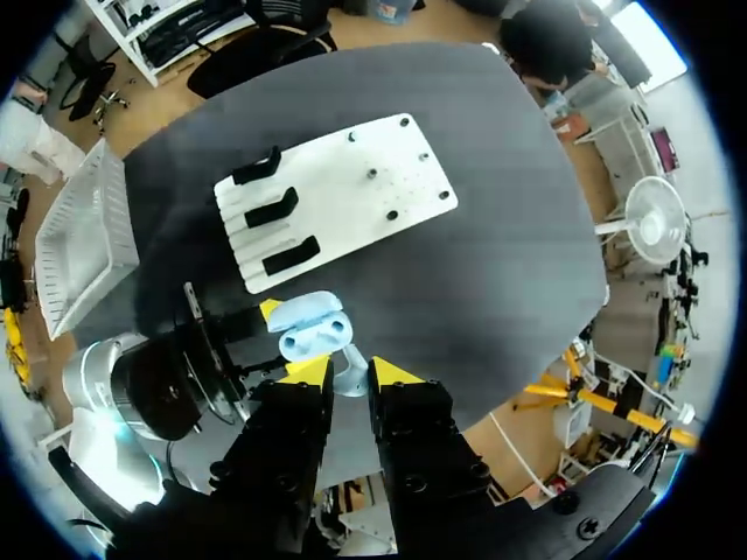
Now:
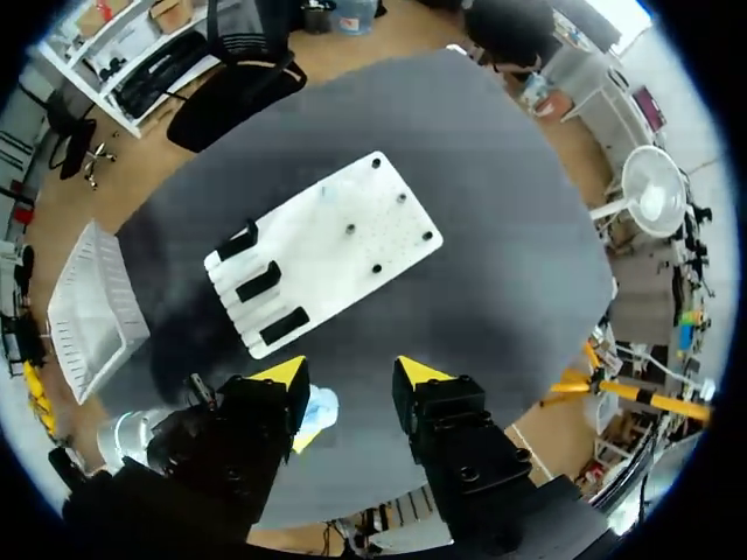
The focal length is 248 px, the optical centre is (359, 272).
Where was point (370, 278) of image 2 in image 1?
[385, 223]
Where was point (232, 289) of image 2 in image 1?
[241, 215]
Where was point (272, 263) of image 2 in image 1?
[290, 189]
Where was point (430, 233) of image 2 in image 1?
[446, 193]
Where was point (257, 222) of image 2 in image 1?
[281, 152]
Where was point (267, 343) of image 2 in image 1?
[269, 273]
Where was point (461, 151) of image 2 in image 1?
[482, 130]
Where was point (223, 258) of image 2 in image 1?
[237, 183]
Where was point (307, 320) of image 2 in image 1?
[317, 251]
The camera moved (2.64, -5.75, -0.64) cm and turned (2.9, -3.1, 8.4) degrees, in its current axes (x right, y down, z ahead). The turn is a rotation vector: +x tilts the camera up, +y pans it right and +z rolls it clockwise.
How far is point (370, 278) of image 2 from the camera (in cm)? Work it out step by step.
Same point in image 1: (385, 223)
Lens distortion: small
Corrected for the turn = (385, 223) rotated by (-2.9, 3.1, -8.4) degrees = (392, 231)
Shift in y = 231 - 278 = -47 px
Pixels from centre = 231 - 272 = -41 px
Depth = (focal length * move down - pixels from centre * move ahead) / shift = (248 * (-5.75) - (-41) * (-0.64)) / (-47) = (-1426 - 26.24) / (-47) = -1452.24 / (-47) = 30.9 cm
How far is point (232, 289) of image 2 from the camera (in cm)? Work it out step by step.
Same point in image 1: (241, 215)
Lens distortion: too large to triangulate
Depth ~ 29.9 cm
